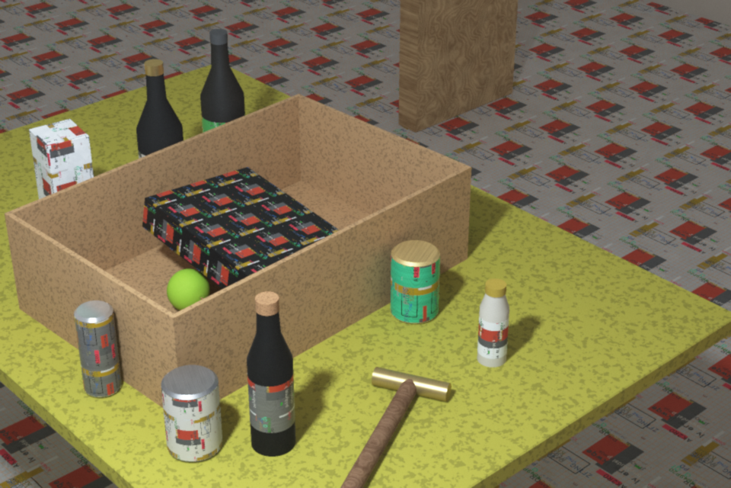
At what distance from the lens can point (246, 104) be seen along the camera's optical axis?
8.973 ft

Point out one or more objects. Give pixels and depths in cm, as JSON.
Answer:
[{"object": "can", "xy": [97, 348], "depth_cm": 184.5}, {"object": "hammer", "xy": [392, 416], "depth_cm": 181.5}]

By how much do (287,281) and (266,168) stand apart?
1.656 ft

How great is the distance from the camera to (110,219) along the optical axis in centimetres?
214.5

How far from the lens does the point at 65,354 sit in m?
1.98

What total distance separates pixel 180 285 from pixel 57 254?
0.658 feet

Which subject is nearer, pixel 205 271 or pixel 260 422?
pixel 260 422

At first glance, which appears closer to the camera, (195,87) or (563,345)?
(563,345)

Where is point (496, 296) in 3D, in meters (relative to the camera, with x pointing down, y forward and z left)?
(0.074, 1.899, -0.185)

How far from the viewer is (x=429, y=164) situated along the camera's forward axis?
7.160ft

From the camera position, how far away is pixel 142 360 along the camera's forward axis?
1.86 metres

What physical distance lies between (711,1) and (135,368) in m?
3.62

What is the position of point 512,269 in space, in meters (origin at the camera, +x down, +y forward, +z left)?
(0.042, 2.186, -0.240)

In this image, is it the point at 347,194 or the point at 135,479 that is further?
the point at 347,194

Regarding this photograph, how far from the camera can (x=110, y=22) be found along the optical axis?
195.65 inches

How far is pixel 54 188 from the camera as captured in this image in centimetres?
212.5

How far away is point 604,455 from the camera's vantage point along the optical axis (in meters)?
2.84

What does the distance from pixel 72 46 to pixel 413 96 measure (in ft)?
4.54
